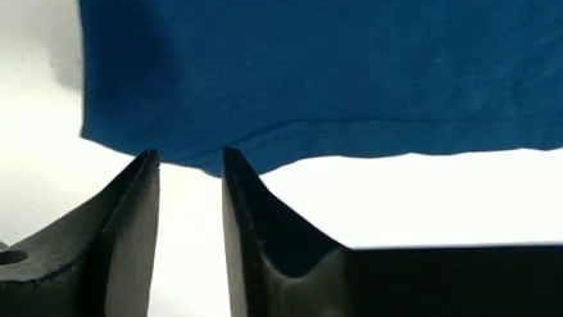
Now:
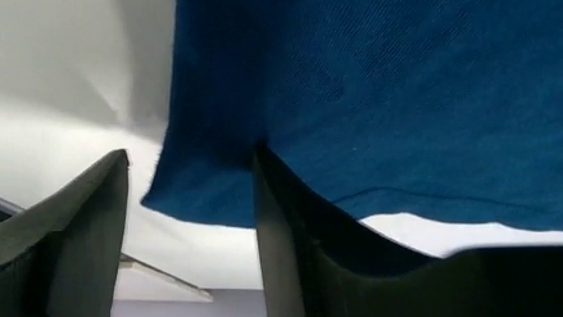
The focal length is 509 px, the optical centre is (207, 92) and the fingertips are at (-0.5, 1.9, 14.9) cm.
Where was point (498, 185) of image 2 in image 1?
[384, 93]
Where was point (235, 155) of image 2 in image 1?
[151, 80]
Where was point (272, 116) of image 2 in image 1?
[167, 26]
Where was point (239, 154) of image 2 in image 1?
[154, 78]
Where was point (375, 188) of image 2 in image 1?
[288, 120]
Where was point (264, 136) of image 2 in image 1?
[169, 50]
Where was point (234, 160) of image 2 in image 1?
[152, 89]
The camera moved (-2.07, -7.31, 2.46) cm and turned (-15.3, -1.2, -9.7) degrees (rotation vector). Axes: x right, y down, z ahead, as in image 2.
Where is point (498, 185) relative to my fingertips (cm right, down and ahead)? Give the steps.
Match in image 1: (384, 93)
Lens distortion: small
With the camera's turn undone = (384, 93) rotated by (15.3, 1.2, 9.7) degrees = (410, -13)
Parallax in y = -13 - 185 = -198 px
Pixels from centre = -13 - 92 = -105 px
Depth = (focal length * move down - pixels from centre * move ahead) / parallax = (509 * (-7.31) - (-105) * 2.46) / (-198) = (-3720.79 - (-258.3)) / (-198) = -3462.49 / (-198) = 17.5 cm
Right of the camera = (x - centre x) * depth / focal length = (498 - 207) * 17.5 / 509 = 10.0 cm
Down from the camera = (y - centre y) * depth / focal length = (185 - 92) * 17.5 / 509 = 3.2 cm
Offset = (right, down, depth) - fingertips = (10.0, 3.2, 17.5) - (-0.5, 1.9, 14.9) = (10.5, 1.3, 2.6) cm
Between the fingers? no
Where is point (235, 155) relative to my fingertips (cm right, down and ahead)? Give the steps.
Match in image 1: (151, 80)
Lens distortion: small
With the camera's turn undone = (151, 80) rotated by (15.3, 1.2, 9.7) degrees = (174, -68)
Parallax in y = -68 - 155 = -223 px
Pixels from centre = -68 - 92 = -160 px
Depth = (focal length * move down - pixels from centre * move ahead) / parallax = (509 * (-7.31) - (-160) * 2.46) / (-223) = (-3720.79 - (-393.6)) / (-223) = -3327.19 / (-223) = 14.9 cm
Right of the camera = (x - centre x) * depth / focal length = (235 - 207) * 14.9 / 509 = 0.8 cm
Down from the camera = (y - centre y) * depth / focal length = (155 - 92) * 14.9 / 509 = 1.8 cm
Offset = (right, down, depth) - fingertips = (0.8, 1.8, 14.9) - (-0.5, 1.9, 14.9) = (1.3, -0.1, 0.0) cm
Between the fingers? yes
